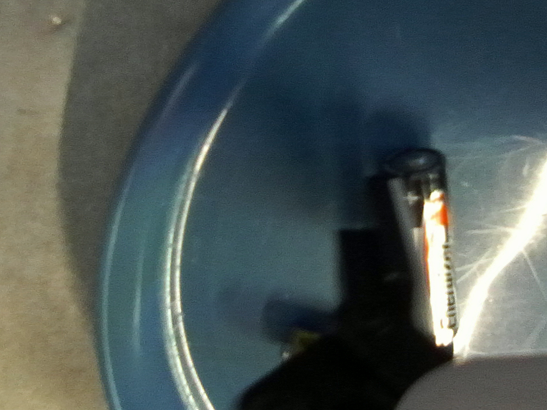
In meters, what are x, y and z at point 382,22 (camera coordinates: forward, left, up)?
(0.142, -0.024, 0.039)

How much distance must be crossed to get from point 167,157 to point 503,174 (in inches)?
3.16

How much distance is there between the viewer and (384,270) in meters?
0.12

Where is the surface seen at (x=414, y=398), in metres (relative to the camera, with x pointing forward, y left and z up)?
(0.080, -0.017, -0.023)

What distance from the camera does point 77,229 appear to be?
16.8 cm

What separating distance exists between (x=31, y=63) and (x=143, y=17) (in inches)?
1.06

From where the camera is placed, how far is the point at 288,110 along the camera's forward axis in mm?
151

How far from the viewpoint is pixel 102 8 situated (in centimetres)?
14.2

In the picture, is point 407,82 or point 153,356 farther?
point 153,356

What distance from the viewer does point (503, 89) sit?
0.15m

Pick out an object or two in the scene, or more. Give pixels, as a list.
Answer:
- red-and-silver battery [435, 261]

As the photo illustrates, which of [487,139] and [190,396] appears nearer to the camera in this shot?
[487,139]

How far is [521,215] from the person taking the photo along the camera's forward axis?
0.17 m

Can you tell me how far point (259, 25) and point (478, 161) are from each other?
0.06 m

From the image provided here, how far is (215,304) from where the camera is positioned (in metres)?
0.17

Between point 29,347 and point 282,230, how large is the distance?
78mm

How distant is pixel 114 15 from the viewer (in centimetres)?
14.3

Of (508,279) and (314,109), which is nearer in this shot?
(314,109)
